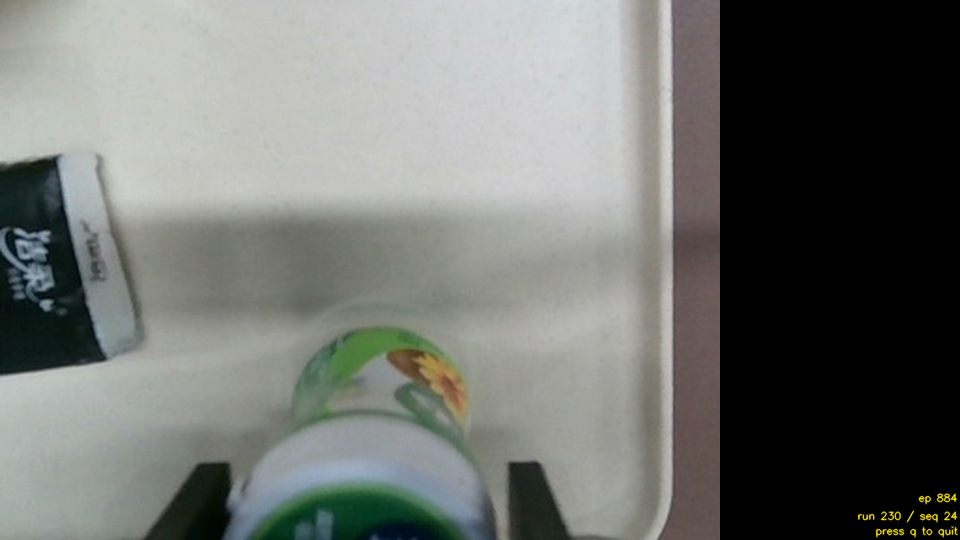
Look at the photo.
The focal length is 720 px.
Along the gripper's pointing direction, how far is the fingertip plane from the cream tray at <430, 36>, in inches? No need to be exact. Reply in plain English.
The fingertips would draw even with the cream tray at <430, 36> after a forward move of 2 inches.
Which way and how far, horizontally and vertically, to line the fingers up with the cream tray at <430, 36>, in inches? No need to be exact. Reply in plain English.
To line the gripper up with the cream tray at <430, 36>, it should move 0 inches right and 4 inches up.
